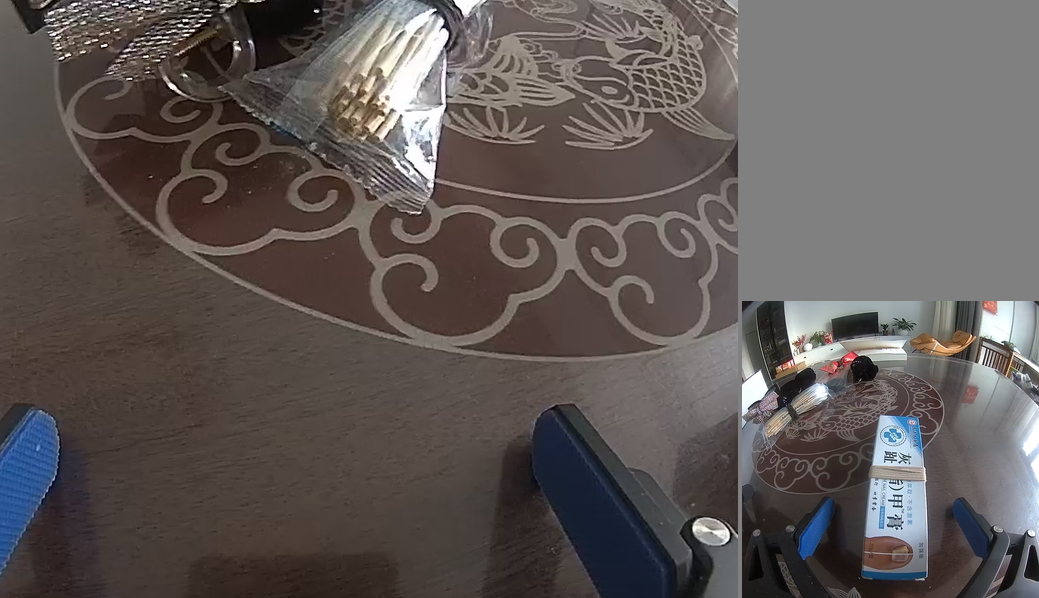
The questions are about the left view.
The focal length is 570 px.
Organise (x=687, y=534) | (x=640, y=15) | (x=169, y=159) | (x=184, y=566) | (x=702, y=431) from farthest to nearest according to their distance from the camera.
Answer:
(x=640, y=15), (x=169, y=159), (x=702, y=431), (x=184, y=566), (x=687, y=534)

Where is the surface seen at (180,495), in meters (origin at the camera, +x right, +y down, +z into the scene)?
(-0.036, 0.040, 0.104)

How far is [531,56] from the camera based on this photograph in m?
0.192

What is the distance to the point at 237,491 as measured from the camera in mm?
106

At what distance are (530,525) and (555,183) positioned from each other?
9.7cm

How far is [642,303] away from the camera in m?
0.140

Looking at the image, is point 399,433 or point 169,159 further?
point 169,159

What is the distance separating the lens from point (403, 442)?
115mm

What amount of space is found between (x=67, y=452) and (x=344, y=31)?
13.1 cm

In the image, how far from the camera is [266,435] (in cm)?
11.3

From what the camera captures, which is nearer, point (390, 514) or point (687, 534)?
point (687, 534)

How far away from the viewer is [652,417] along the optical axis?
12.3 centimetres

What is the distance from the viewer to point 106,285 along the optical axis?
0.125 metres

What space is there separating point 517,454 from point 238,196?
0.093m

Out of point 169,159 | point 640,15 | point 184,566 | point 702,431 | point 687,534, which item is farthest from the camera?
point 640,15

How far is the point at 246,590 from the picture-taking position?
0.096 m

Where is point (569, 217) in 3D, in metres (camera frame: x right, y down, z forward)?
(0.057, -0.022, 0.151)

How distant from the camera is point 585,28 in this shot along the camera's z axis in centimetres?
20.9

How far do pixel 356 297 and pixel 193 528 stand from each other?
0.063 meters

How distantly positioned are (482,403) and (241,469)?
5.3 centimetres

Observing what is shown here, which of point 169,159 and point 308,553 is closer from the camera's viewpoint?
point 308,553

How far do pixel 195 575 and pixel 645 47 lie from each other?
0.250 m

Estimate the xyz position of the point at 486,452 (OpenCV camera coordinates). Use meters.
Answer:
(0.025, 0.033, 0.116)
